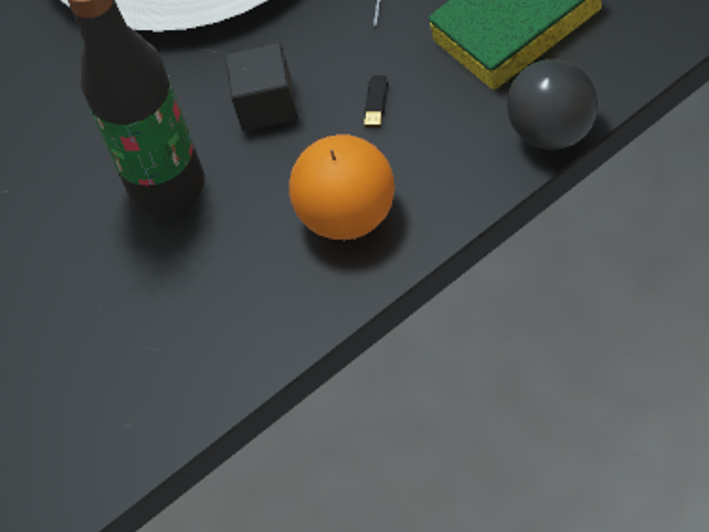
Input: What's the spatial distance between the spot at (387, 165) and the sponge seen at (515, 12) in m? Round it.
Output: 0.2
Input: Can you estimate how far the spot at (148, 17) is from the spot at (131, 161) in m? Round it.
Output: 0.2
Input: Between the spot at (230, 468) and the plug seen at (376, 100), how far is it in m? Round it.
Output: 0.7
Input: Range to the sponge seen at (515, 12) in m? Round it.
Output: 1.5
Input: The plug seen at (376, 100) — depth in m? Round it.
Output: 1.5
